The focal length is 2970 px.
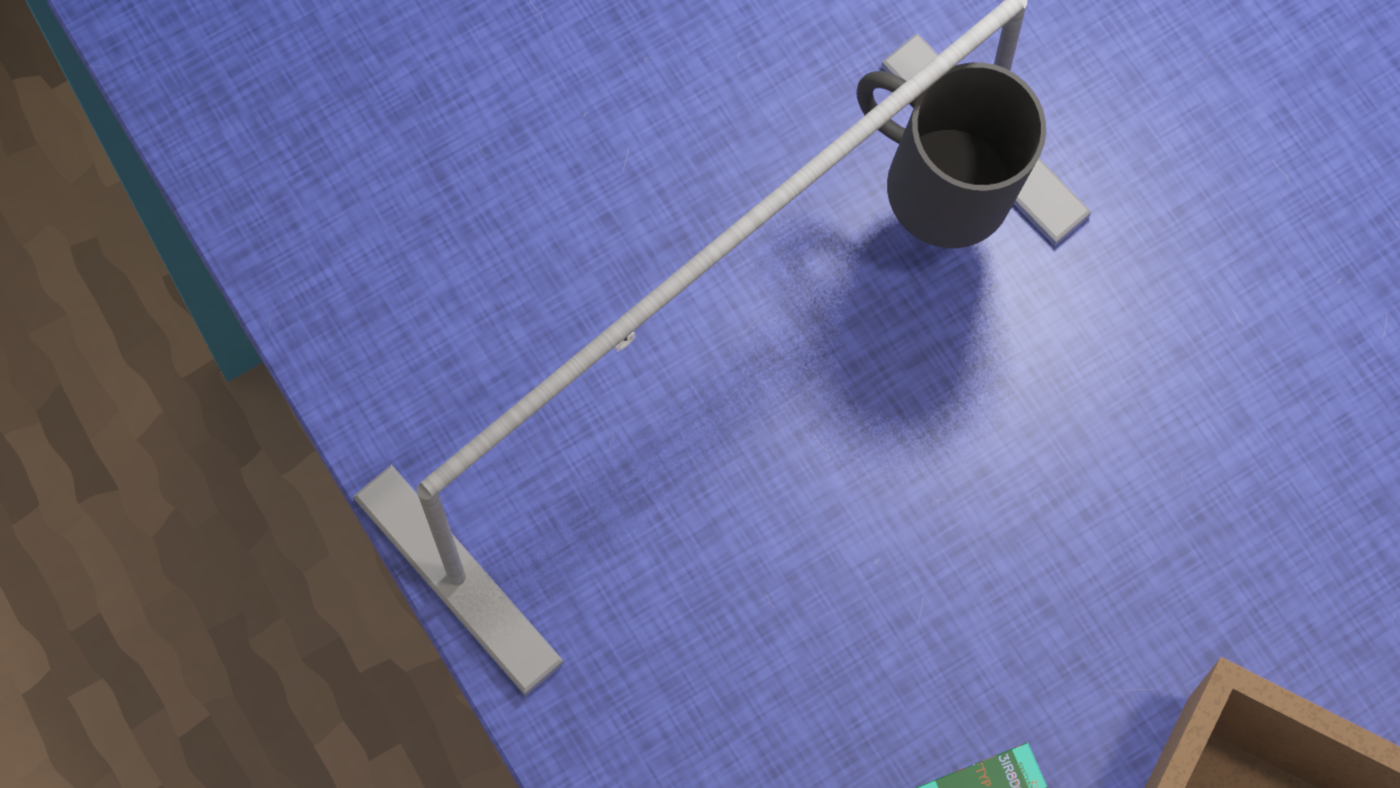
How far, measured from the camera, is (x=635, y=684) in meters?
1.76

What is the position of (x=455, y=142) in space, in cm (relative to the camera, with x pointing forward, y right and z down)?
(186.5, -15.3, -15.8)

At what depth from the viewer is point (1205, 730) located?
5.359ft

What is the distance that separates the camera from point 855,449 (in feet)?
5.92

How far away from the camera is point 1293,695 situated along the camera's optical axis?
5.378ft

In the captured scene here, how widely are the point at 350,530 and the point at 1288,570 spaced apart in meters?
1.13

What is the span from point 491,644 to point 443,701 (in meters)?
0.90

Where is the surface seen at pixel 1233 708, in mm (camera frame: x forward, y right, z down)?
(1677, 301, 177)

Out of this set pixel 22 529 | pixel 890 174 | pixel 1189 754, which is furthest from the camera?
pixel 22 529

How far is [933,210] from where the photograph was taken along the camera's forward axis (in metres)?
1.70

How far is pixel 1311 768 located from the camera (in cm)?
171.0

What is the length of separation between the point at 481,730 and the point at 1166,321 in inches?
39.33

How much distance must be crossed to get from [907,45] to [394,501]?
1.416 feet

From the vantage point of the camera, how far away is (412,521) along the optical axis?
70.12 inches

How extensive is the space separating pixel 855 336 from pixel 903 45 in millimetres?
192

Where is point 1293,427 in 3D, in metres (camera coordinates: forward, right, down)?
(1.809, 0.361, 0.020)

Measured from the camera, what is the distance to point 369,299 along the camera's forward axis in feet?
6.02

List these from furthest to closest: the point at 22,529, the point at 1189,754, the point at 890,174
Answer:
the point at 22,529
the point at 890,174
the point at 1189,754

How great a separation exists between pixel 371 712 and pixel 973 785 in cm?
109.1

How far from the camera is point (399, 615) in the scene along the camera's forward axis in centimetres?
266.6

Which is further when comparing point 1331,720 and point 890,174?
point 890,174

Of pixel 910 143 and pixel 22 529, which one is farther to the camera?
pixel 22 529

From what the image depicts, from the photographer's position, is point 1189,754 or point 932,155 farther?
point 932,155
